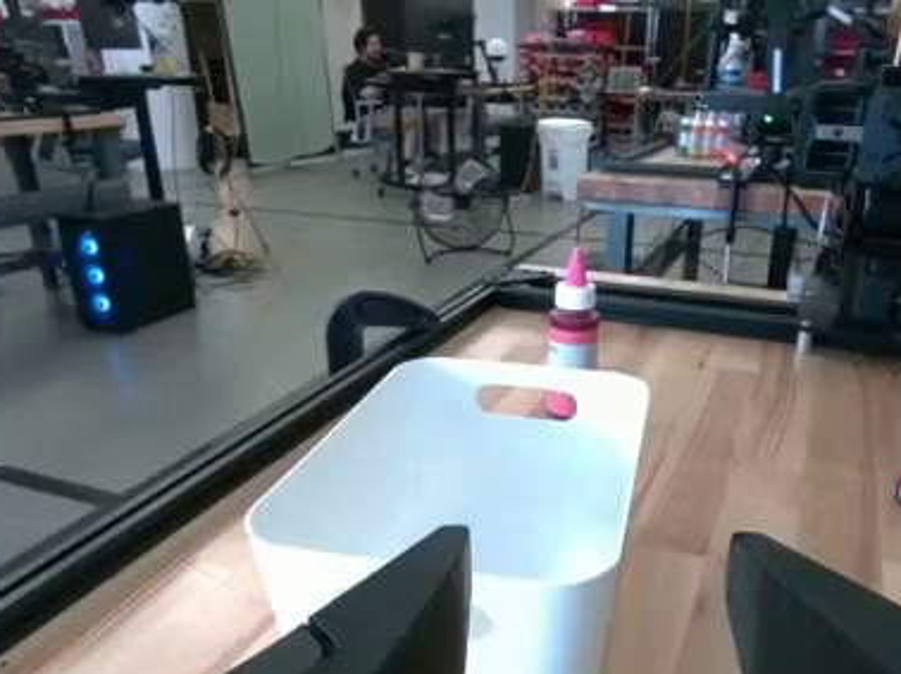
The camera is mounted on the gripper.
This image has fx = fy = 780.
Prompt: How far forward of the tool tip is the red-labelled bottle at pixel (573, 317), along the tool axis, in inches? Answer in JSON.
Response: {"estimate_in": 17.0}

